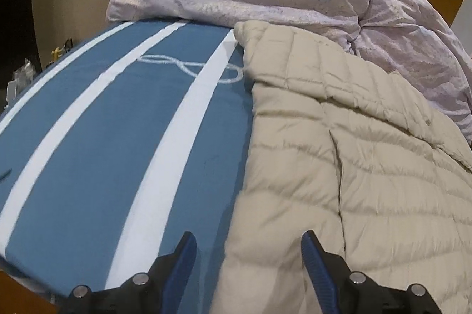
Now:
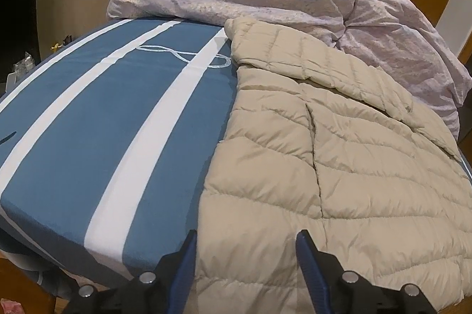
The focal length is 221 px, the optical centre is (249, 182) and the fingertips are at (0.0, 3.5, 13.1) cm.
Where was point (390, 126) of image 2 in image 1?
[413, 148]
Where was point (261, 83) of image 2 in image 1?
[280, 107]
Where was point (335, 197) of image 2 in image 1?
[360, 249]
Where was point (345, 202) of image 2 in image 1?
[369, 254]
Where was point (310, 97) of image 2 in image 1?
[333, 121]
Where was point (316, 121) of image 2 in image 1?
[342, 156]
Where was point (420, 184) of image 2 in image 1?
[439, 214]
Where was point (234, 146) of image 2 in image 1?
[257, 203]
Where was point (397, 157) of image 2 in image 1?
[420, 186]
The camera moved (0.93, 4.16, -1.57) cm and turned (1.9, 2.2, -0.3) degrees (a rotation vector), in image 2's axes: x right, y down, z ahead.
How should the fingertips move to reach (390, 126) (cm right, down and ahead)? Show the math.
In image 1: (413, 148)
Lens distortion: too large to triangulate
Estimated depth ≈ 25.5 cm
Right of the camera ≈ 19.6 cm
Down from the camera ≈ -7.8 cm
Offset = (right, down, depth) − fingertips = (19.6, -7.8, 25.5) − (0.0, 3.5, 13.1) = (19.6, -11.3, 12.4) cm
Between the fingers? no
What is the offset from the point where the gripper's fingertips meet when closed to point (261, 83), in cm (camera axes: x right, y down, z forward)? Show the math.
In image 1: (280, 107)
Lens distortion: too large to triangulate
Estimated depth ≈ 21.8 cm
Right of the camera ≈ 1.3 cm
Down from the camera ≈ -10.5 cm
Offset = (right, down, depth) − fingertips = (1.3, -10.5, 21.8) − (0.0, 3.5, 13.1) = (1.3, -14.0, 8.7) cm
Between the fingers? no
